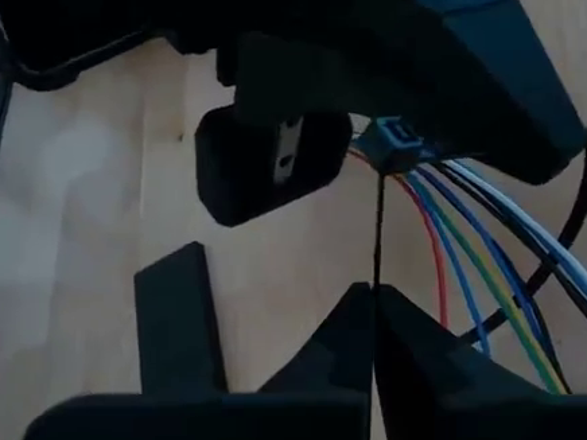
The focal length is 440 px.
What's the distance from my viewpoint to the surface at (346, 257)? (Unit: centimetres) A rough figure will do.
23 cm

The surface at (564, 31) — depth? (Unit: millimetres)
211 mm

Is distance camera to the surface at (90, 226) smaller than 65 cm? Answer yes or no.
Yes

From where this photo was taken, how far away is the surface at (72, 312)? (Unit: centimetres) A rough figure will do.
32 cm

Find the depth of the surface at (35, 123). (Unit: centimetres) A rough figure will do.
47 cm

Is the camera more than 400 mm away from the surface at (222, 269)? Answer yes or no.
No

